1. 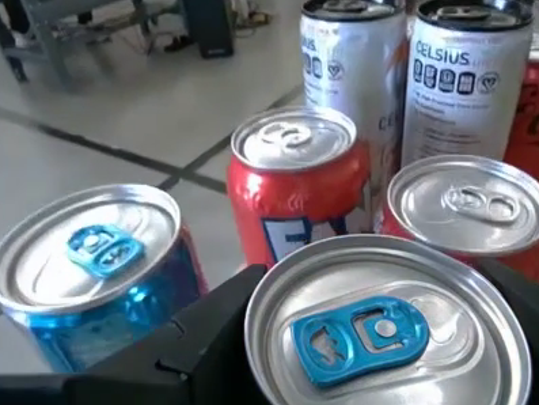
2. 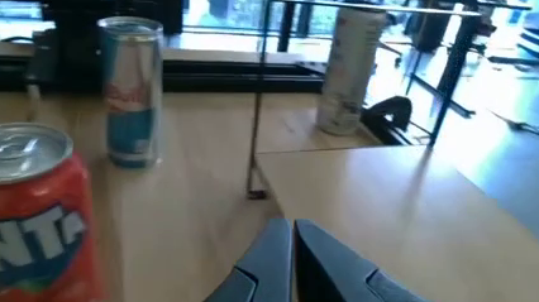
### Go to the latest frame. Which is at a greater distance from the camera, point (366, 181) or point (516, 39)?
point (516, 39)

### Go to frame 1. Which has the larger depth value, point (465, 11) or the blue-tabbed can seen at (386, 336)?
point (465, 11)

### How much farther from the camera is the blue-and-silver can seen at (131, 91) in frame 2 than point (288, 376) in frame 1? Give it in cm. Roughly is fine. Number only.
28

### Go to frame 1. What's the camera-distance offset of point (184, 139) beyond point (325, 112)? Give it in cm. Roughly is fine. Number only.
229

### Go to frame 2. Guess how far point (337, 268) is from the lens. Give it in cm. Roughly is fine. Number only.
7

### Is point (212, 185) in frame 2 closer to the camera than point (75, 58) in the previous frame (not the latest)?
Yep

